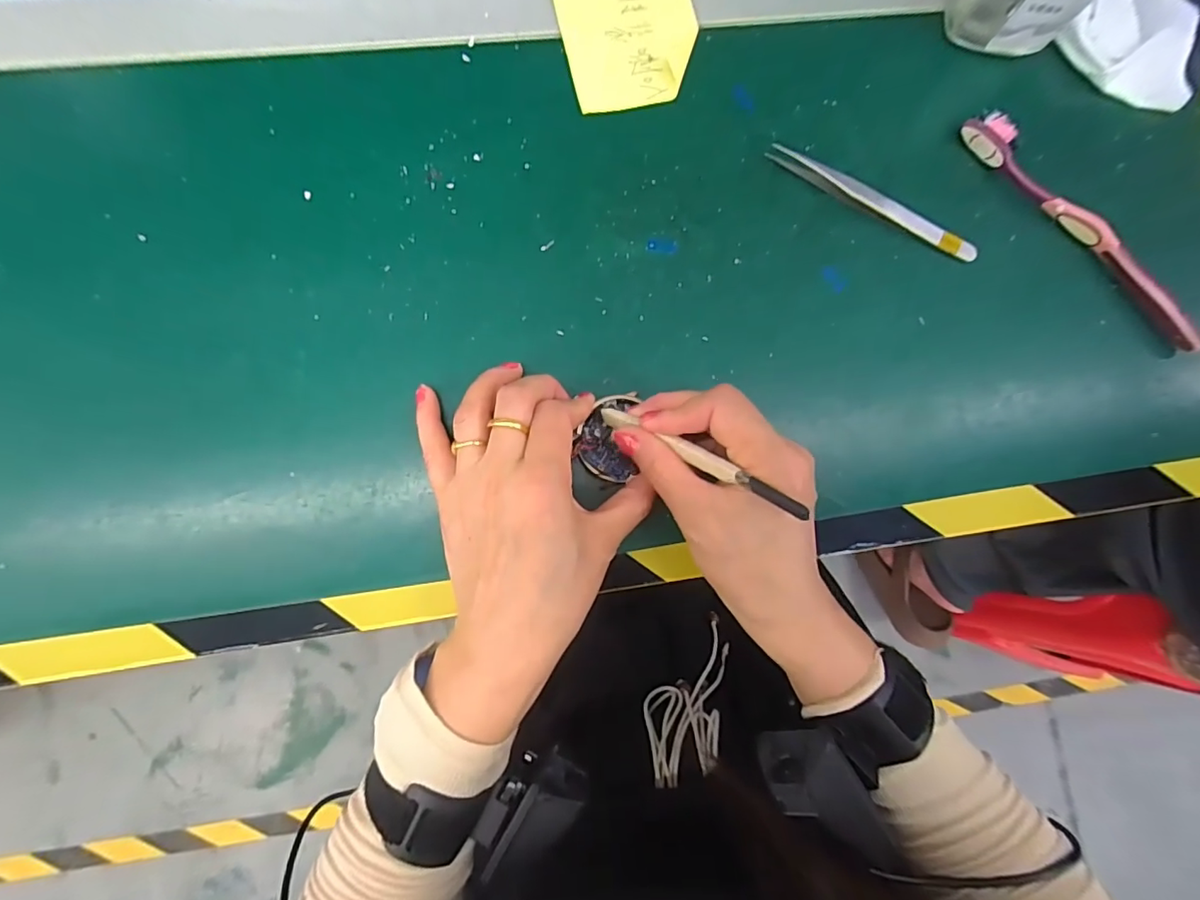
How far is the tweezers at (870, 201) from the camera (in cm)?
29.6
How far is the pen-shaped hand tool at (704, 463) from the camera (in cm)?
23.3
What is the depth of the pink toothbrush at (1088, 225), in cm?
30.1
